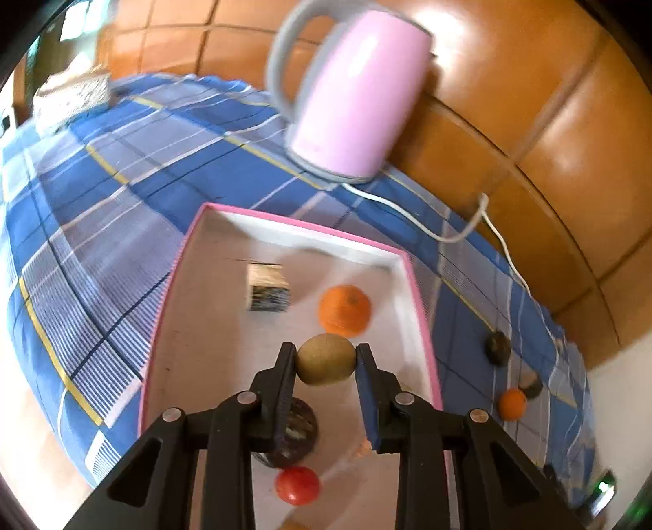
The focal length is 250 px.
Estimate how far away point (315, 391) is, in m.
0.16
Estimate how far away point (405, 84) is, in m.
0.21
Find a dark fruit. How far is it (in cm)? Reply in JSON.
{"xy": [497, 347], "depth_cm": 24.7}
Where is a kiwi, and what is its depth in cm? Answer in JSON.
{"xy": [325, 360], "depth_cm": 10.3}
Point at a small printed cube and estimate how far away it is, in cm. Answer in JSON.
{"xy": [268, 292], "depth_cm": 15.4}
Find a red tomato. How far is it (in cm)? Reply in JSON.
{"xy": [298, 485], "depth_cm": 10.1}
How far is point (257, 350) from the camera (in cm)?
15.9
